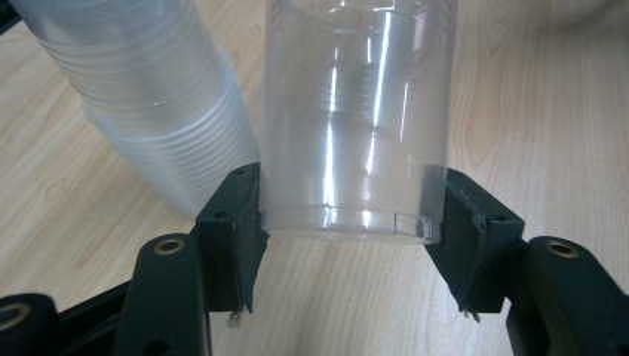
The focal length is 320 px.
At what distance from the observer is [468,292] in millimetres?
77

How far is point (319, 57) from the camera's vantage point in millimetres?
78

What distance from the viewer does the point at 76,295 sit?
19.4 centimetres

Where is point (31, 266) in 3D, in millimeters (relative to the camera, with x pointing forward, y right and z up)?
(205, -181, -56)

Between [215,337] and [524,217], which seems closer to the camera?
[215,337]

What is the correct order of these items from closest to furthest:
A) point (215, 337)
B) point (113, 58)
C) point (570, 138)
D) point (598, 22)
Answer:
point (113, 58)
point (215, 337)
point (570, 138)
point (598, 22)

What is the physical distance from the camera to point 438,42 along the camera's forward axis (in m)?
0.081

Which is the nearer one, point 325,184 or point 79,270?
point 325,184

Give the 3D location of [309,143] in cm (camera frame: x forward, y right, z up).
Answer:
(7.9, -0.1, 0.9)

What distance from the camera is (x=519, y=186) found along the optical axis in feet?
0.712

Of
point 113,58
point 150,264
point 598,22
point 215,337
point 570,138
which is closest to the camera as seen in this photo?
point 150,264

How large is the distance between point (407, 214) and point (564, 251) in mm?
33

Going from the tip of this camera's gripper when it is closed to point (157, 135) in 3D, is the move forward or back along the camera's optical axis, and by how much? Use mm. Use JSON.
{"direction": "forward", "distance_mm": 24}

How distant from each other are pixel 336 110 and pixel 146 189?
200 mm

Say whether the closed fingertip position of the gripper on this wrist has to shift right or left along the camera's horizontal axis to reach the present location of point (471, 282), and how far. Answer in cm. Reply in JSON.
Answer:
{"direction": "right", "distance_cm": 2.7}

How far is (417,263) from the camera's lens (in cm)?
19.4

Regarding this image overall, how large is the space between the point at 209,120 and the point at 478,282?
4.81 inches

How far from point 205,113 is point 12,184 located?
203 mm

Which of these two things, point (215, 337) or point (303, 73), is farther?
point (215, 337)

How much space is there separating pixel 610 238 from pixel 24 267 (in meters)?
0.368

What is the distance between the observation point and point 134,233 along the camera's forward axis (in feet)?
0.699

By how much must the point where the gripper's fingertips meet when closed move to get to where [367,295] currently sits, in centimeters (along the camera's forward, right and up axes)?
(7.3, 2.1, -6.1)

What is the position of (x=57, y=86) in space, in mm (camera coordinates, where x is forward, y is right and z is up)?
(290, -234, 83)

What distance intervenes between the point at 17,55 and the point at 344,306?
389mm

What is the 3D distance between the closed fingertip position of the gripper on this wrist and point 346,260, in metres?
0.095

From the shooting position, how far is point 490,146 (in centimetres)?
23.4

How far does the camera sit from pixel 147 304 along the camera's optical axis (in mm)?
54
